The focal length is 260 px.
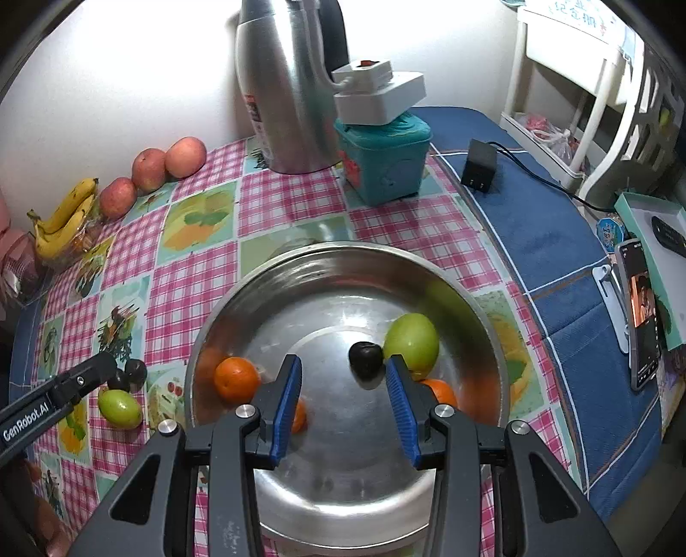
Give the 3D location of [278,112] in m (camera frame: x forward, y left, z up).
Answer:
(0.231, 0.070, 0.201)

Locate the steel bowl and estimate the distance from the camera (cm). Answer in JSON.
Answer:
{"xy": [343, 266], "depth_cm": 21.0}

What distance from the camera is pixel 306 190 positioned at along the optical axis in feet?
0.937

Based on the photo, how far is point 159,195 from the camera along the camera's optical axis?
337mm

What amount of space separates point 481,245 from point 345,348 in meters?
0.165

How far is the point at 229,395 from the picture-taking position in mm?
165

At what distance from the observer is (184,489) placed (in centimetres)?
4.7

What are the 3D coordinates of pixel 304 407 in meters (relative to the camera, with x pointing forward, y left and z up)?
(0.164, 0.025, -0.076)

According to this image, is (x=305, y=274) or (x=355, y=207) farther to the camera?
(x=355, y=207)

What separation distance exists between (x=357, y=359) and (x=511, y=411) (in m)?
0.132

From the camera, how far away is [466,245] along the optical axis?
0.232 m

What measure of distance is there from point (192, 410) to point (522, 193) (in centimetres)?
41.7

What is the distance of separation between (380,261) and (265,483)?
19.3cm

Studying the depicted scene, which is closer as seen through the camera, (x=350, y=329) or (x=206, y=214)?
(x=350, y=329)

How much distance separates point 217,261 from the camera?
25.3 cm

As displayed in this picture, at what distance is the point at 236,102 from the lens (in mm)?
318

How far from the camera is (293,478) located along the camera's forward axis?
0.156m

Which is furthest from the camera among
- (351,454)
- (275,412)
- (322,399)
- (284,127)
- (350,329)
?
(284,127)
